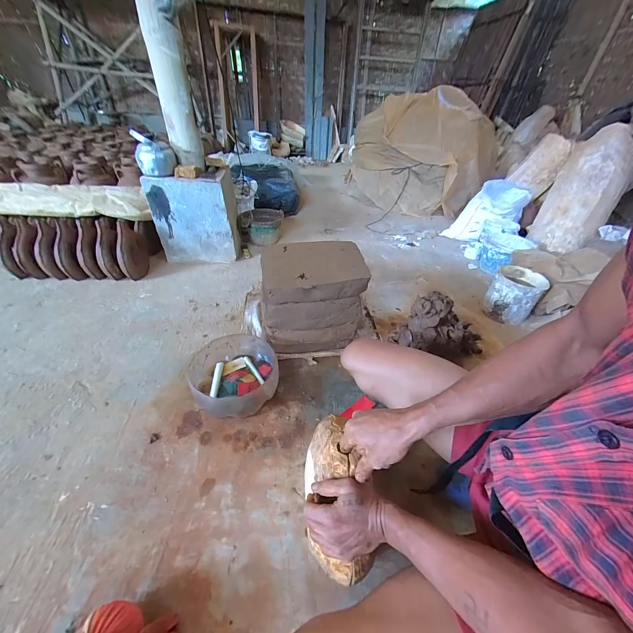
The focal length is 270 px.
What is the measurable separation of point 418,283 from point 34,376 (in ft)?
4.80

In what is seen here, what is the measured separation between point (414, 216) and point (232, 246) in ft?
4.46

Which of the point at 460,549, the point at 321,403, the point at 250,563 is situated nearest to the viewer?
the point at 460,549

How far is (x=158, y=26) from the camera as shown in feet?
3.16

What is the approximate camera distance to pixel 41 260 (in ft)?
3.84

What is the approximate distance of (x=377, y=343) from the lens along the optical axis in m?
0.64

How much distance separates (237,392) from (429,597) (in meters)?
0.59

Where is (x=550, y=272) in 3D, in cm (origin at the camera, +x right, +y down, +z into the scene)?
(91.0, -17.1, 104.7)

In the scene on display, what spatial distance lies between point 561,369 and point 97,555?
2.735 ft

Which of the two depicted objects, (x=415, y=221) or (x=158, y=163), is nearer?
(x=158, y=163)

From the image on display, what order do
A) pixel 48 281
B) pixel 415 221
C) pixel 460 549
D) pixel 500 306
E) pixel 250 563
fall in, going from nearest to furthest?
1. pixel 460 549
2. pixel 250 563
3. pixel 500 306
4. pixel 48 281
5. pixel 415 221

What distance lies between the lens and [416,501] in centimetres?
59.3

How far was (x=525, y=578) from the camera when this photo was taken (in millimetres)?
255

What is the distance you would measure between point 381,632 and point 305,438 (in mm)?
418

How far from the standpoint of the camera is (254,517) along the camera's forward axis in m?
0.58

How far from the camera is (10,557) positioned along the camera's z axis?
1.659 ft

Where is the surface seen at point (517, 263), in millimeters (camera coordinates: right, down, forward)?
(852, -226, 1139)

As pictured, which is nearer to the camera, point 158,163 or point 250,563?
point 250,563

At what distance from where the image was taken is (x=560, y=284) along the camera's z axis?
1.01 m

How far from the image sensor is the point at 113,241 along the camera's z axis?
1172 mm

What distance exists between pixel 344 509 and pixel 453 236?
170.6 centimetres

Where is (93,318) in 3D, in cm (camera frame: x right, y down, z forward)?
(-86.3, 0.8, 104.2)

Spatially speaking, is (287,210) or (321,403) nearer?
(321,403)
